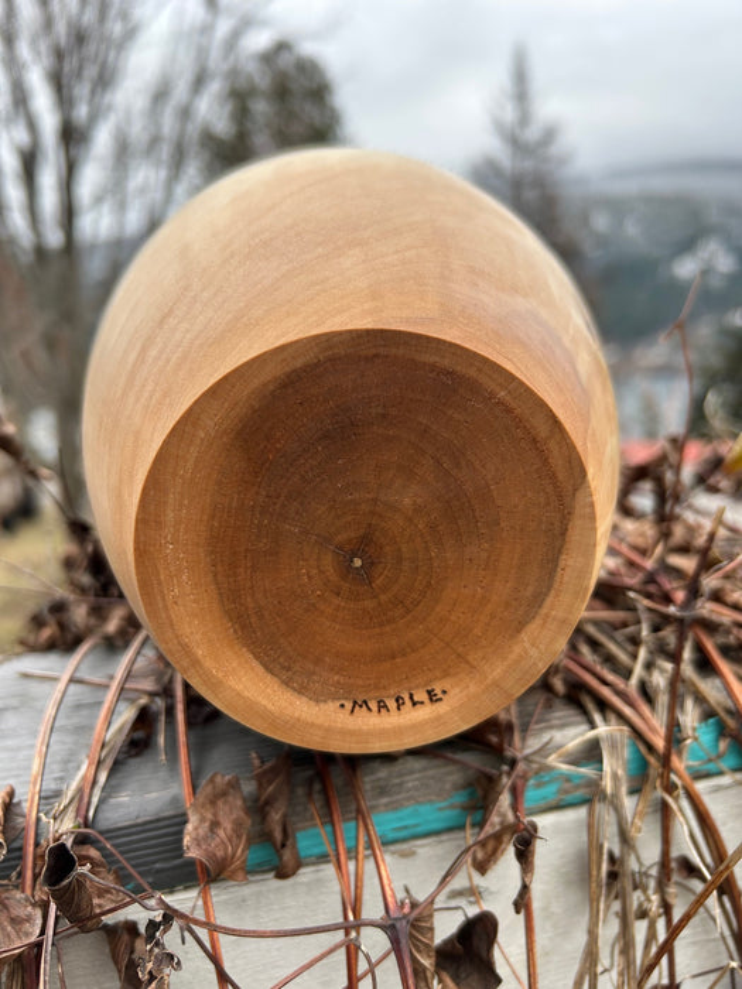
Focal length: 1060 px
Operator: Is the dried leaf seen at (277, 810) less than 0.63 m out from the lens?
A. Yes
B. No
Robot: A. Yes
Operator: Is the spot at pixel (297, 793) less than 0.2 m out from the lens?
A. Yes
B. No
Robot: B. No
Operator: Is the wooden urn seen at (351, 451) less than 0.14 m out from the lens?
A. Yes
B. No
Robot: B. No
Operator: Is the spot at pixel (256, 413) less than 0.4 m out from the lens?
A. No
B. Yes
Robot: B. Yes
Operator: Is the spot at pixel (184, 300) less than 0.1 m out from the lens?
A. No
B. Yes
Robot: A. No
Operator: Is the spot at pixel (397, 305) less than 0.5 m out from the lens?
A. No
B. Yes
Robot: B. Yes
